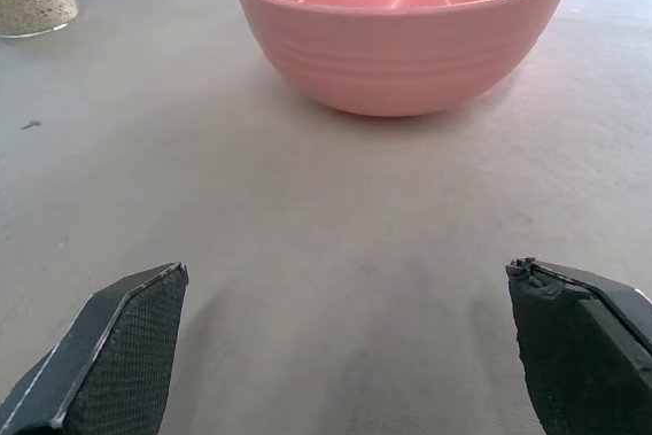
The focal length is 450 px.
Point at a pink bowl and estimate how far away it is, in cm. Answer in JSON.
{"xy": [375, 41], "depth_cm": 14.8}
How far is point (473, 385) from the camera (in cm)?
10.5
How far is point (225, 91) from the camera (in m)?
0.214
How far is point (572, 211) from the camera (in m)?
0.143
